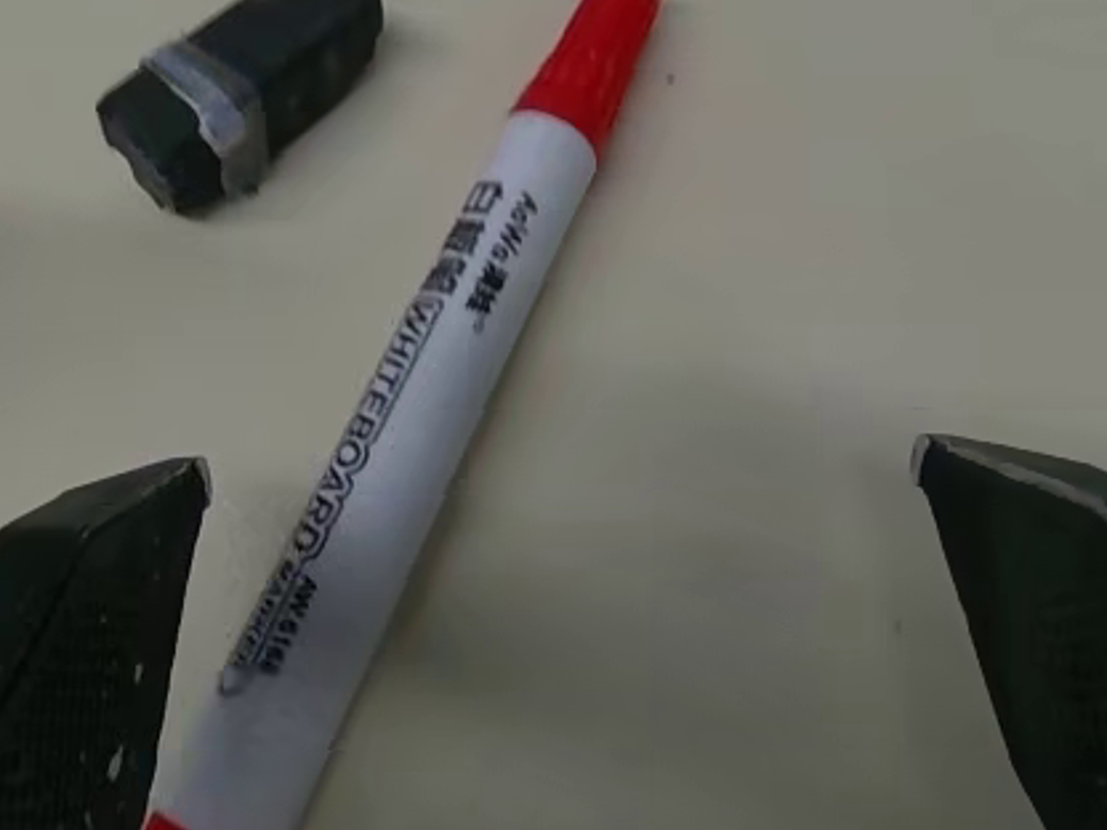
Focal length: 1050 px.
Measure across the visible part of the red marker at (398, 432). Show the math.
True size ≈ 1.3 cm
Opposite edges: (355, 411), (455, 461)
Size in the image = √((455 - 355)² + (461 - 411)²) = 112 px
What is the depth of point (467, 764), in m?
0.116
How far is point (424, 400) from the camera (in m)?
0.122
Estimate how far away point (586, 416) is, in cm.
13.4
